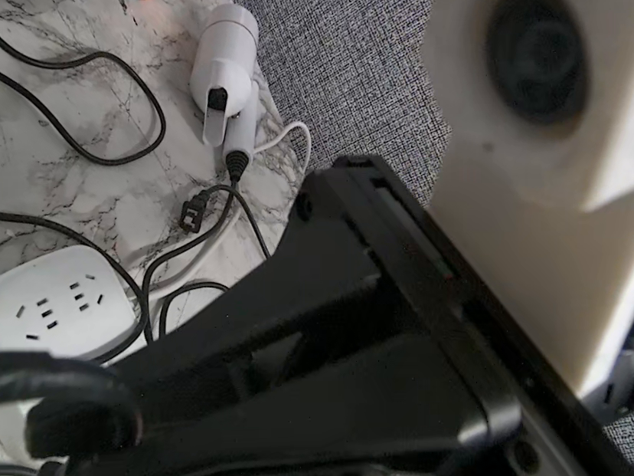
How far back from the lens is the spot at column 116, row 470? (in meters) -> 0.087 m
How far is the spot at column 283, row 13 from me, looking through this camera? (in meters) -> 0.776 m
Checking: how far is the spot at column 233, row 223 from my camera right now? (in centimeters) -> 49.8 cm
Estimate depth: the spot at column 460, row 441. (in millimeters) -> 95 mm
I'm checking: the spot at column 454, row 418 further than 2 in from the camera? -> yes
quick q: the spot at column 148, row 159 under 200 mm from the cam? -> no
